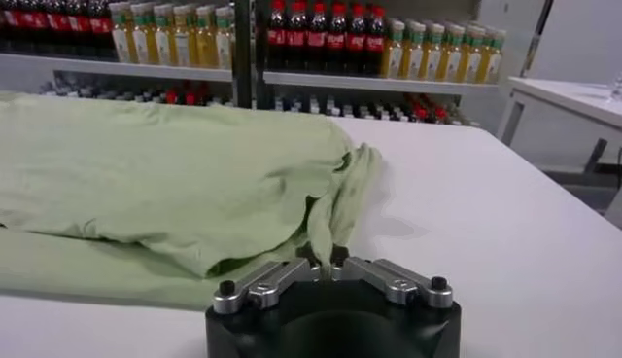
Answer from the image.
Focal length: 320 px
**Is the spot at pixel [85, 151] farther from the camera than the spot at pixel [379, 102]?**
No.

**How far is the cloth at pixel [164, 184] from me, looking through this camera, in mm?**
320 mm.

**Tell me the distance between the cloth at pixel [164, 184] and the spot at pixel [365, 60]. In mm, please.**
1048 mm.

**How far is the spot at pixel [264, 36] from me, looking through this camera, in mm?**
1153 mm.

